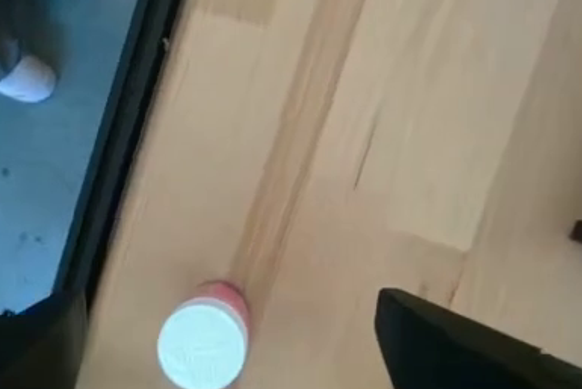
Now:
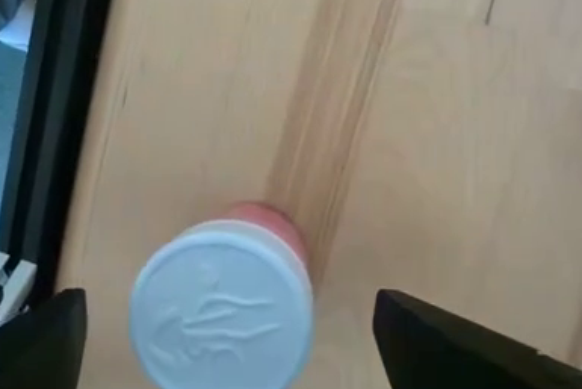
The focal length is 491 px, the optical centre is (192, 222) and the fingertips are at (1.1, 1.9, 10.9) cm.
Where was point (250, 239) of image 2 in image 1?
[221, 311]
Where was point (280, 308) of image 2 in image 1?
[232, 344]
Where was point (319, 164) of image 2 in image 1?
[261, 259]
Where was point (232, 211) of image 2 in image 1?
[208, 285]
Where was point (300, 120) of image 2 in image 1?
[253, 225]
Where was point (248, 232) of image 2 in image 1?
[219, 306]
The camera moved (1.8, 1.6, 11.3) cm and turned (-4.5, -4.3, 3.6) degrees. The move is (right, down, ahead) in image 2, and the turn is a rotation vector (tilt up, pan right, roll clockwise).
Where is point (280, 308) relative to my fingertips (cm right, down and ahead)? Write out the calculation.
In image 1: (232, 344)
Lens distortion: small, but the shift is too small to rely on once the turn is undone
Depth ≈ 9.7 cm
Right of the camera = (x - centre x) * depth / focal length = (280 - 192) * 9.7 / 491 = 1.7 cm
Down from the camera = (y - centre y) * depth / focal length = (308 - 222) * 9.7 / 491 = 1.7 cm
From the fingertips = (right, down, depth) - fingertips = (1.7, 1.7, 9.7) - (1.1, 1.9, 10.9) = (0.6, -0.2, -1.2) cm
Would the fingertips close on that exact spot? yes
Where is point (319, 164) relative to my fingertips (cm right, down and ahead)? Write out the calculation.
In image 1: (261, 259)
Lens distortion: small
With the camera's turn undone = (261, 259) rotated by (4.5, 4.3, -3.6) degrees = (300, 215)
Parallax in y = 215 - 164 = 51 px
Pixels from centre = 215 - 222 = -7 px
Depth = (focal length * move down - pixels from centre * move ahead) / parallax = (491 * 1.6 - (-7) * 11.3) / 51 = (785.6 - (-79.1)) / 51 = 864.7 / 51 = 17.0 cm
Right of the camera = (x - centre x) * depth / focal length = (319 - 192) * 17.0 / 491 = 4.4 cm
Down from the camera = (y - centre y) * depth / focal length = (164 - 222) * 17.0 / 491 = -2.0 cm
From the fingertips = (right, down, depth) - fingertips = (4.4, -2.0, 17.0) - (1.1, 1.9, 10.9) = (3.3, -3.9, 6.1) cm
Would the fingertips close on that exact spot? no
